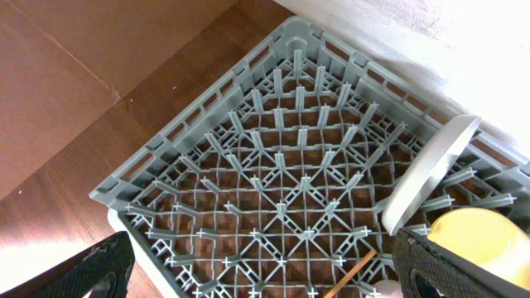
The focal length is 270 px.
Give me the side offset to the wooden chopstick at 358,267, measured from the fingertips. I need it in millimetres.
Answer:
right 138
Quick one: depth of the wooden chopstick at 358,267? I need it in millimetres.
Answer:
396
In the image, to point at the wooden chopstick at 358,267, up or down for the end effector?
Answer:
down
